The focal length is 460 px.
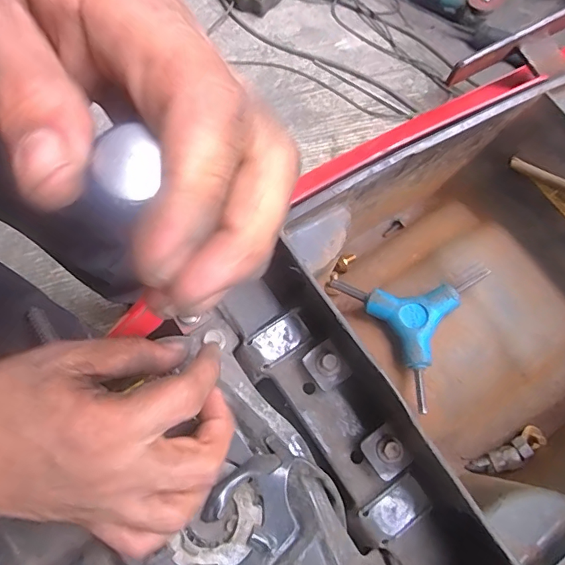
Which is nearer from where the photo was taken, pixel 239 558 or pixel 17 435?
pixel 17 435

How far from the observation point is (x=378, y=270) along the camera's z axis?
0.349 metres

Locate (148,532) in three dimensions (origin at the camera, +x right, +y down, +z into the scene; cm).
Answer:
(-6.4, 12.0, 22.2)

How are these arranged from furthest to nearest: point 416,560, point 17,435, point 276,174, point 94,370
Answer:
point 416,560 > point 94,370 > point 17,435 > point 276,174

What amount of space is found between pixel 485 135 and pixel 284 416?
22.1 cm

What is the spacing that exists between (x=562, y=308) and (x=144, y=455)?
27.4 centimetres

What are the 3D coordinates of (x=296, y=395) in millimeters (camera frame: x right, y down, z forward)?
(8, 71, 290)

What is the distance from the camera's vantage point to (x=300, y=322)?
0.299 meters

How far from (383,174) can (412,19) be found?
4.775 feet

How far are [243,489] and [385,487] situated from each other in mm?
85

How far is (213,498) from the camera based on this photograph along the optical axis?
244mm

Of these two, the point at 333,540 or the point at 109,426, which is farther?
the point at 333,540

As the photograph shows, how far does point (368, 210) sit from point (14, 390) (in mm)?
233

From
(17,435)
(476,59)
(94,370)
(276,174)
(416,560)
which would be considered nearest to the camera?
(276,174)

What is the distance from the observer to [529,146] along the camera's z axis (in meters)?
0.293

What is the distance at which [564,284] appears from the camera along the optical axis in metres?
0.308

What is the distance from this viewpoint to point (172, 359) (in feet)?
0.826

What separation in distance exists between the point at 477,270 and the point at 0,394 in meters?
0.279

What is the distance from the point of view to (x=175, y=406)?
8.34 inches

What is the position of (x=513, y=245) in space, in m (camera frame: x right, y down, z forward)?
(0.159, -0.026, 0.319)

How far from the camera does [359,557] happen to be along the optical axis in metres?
0.275

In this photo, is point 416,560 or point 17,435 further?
point 416,560

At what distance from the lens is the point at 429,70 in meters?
1.328
